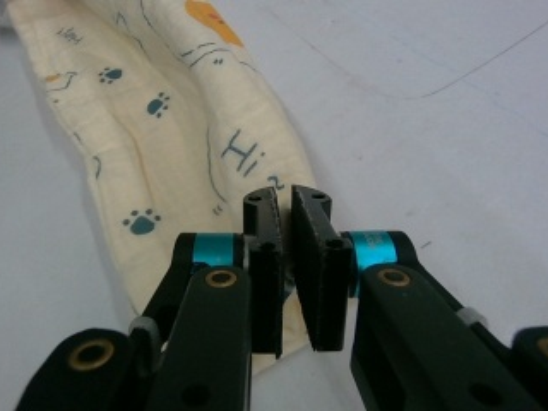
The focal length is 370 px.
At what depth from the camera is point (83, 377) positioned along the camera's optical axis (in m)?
0.049

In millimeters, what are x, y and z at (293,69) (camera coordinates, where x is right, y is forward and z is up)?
(11, 210, 76)

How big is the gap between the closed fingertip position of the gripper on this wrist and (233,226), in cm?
5.0

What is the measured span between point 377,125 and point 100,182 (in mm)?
144

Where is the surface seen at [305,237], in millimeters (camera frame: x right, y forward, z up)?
(8, 92, -8)

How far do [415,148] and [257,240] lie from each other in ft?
0.392

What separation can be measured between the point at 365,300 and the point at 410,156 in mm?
117

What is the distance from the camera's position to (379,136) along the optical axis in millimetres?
180

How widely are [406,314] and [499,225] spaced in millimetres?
113

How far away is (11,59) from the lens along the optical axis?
10.18 inches

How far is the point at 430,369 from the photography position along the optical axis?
5.1 centimetres

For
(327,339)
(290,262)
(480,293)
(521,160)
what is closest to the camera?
(327,339)

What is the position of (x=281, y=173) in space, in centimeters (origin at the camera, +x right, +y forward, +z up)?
(0.3, 14.2, 1.2)

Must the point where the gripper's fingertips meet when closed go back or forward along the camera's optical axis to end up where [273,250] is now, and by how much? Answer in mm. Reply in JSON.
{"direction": "back", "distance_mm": 35}

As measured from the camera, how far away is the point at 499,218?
15.4 cm

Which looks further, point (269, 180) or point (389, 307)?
point (269, 180)

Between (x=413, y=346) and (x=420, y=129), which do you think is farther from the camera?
(x=420, y=129)

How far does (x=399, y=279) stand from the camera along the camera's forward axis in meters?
0.073

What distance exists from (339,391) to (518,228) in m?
0.093

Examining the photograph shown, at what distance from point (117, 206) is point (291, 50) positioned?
0.132 metres

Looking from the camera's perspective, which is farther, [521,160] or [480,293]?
[521,160]

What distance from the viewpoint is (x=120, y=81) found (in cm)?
22.6

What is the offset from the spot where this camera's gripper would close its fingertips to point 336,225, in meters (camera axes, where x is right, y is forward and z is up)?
(0.026, 0.048, -0.002)

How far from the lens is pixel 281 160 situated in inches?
5.75

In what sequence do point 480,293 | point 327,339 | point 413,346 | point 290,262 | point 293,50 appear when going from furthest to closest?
point 293,50, point 480,293, point 290,262, point 327,339, point 413,346

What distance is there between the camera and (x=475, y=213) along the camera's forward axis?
156 mm

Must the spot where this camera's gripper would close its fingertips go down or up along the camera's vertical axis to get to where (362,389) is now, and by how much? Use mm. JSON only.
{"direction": "down", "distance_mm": 30}
